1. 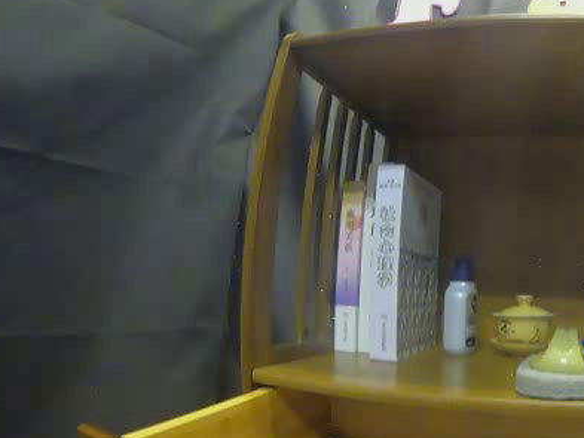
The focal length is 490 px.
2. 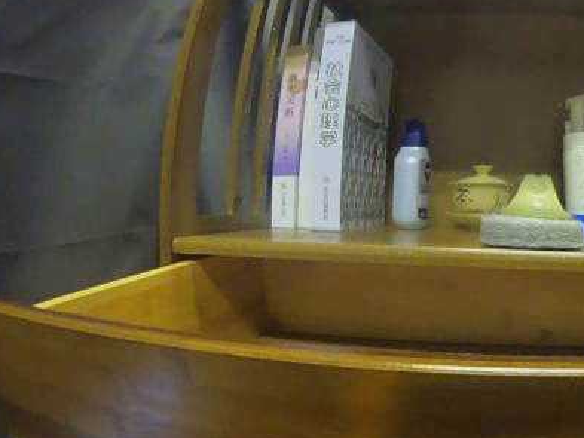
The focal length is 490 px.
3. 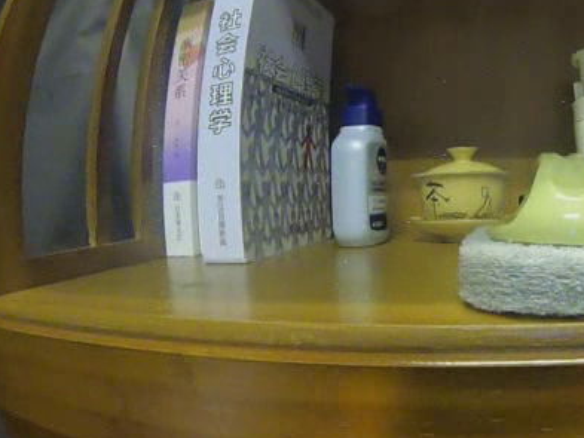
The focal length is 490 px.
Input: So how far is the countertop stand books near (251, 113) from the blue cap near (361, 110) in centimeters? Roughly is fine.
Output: 9
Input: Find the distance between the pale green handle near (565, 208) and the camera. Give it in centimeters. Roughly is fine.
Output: 14
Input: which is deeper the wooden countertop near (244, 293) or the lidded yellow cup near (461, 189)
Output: lidded yellow cup
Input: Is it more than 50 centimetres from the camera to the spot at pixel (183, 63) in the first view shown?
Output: Yep.
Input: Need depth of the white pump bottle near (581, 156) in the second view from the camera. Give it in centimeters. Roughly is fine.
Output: 49
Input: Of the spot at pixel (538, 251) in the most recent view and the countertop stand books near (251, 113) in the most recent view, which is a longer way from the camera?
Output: countertop stand books near (251, 113) in the most recent view
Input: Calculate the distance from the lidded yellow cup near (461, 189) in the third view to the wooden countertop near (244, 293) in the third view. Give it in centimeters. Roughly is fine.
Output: 20
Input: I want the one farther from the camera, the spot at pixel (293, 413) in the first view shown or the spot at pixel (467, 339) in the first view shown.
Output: spot at pixel (467, 339) in the first view shown
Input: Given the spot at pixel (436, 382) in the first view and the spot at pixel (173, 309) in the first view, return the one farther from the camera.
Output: spot at pixel (173, 309) in the first view
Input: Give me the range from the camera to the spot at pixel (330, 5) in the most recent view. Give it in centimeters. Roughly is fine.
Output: 52
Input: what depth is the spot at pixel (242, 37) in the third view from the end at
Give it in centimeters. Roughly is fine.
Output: 136
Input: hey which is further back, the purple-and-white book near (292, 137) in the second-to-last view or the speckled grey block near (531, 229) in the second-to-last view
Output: purple-and-white book
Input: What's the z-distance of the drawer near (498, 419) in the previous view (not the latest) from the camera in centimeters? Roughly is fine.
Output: 12
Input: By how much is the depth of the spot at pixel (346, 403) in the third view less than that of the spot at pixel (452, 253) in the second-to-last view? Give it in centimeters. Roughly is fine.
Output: 17
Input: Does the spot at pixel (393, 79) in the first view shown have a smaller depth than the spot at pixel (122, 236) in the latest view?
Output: Nope.
